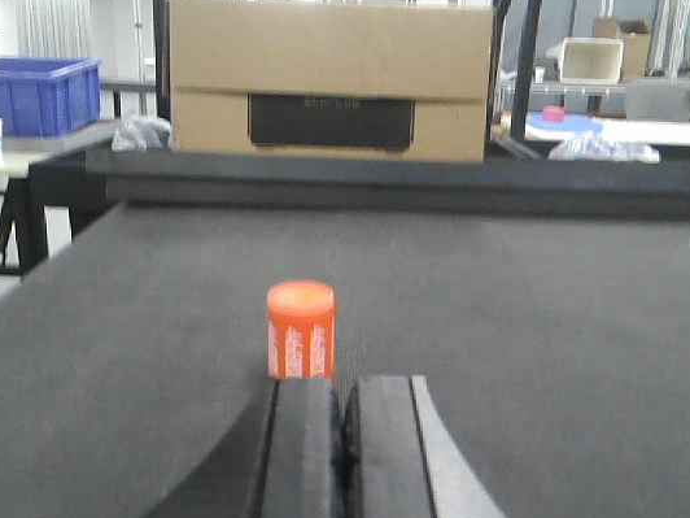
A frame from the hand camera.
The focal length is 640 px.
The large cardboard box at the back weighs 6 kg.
Q: Which object, the orange cylinder at pixel [301, 327] or the blue crate at pixel [16, 95], has more distance to the camera?
A: The blue crate.
Q: Could you check if the cardboard box at pixel [331, 79] is closer to the camera than 160 centimetres?
A: Yes.
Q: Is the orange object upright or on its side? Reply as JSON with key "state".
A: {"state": "upright"}
Q: If I'm looking through this camera, how far away is the point at [359, 334] (cm)? Say it as you would aloud.
A: Fifty-five centimetres.
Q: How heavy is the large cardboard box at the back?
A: 6 kg
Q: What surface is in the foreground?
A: It is a flat, dark grey tabletop.
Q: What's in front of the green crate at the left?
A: The crate is blue, not green.
Q: The point at [187, 56] — depth (cm)? Say it as you would aloud.
A: Eighty-seven centimetres.
